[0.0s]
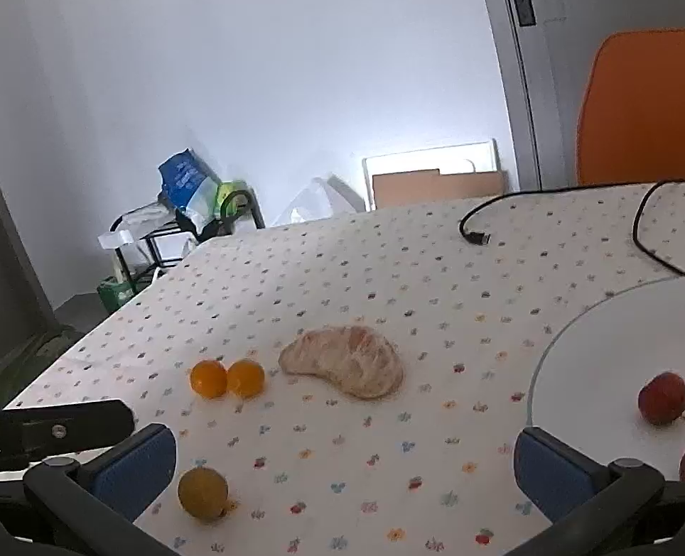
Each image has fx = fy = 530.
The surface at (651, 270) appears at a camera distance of 0.3 metres.
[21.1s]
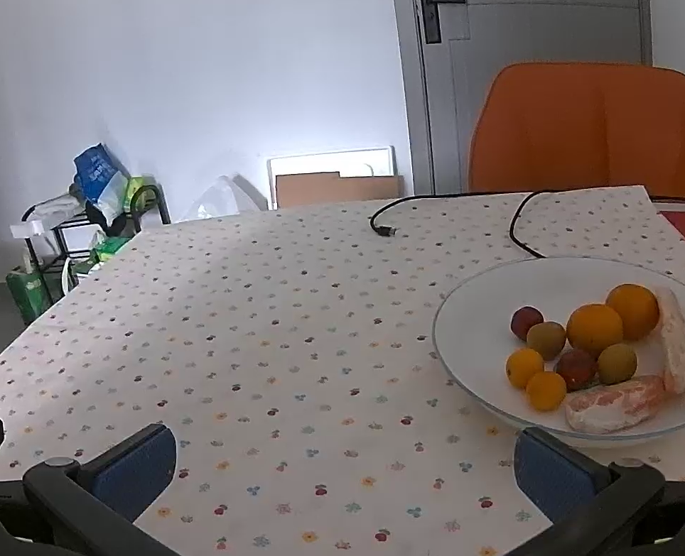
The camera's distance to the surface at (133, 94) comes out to 1.9 metres.
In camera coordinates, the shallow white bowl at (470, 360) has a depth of 0.3 metres.
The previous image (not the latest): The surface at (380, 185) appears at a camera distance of 1.8 metres.
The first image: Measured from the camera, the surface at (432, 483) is 0.2 metres away.
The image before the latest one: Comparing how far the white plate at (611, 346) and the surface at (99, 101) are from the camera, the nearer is the white plate at (611, 346).
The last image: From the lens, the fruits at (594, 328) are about 0.3 metres away.
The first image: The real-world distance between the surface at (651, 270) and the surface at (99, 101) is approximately 2.3 metres.
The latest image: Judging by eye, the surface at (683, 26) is 1.2 metres from the camera.
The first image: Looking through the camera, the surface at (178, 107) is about 2.0 metres away.
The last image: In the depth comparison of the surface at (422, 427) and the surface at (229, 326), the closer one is the surface at (422, 427).
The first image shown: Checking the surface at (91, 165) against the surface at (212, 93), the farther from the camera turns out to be the surface at (91, 165).
